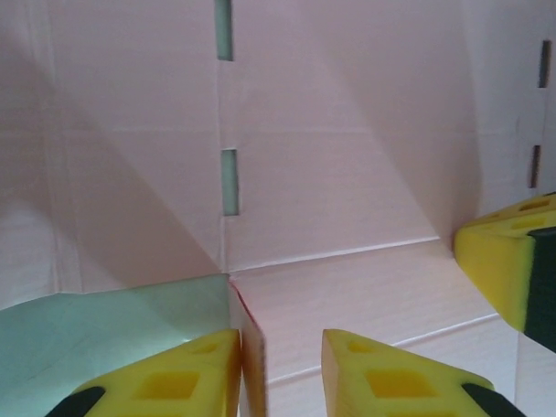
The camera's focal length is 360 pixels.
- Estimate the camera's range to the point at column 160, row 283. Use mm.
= 104
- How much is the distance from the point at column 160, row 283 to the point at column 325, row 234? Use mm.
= 56
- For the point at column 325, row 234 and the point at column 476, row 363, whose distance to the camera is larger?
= point at column 476, row 363
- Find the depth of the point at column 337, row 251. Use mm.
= 128
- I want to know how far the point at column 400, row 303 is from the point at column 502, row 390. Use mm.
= 89
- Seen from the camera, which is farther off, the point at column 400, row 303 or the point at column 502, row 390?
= point at column 502, row 390
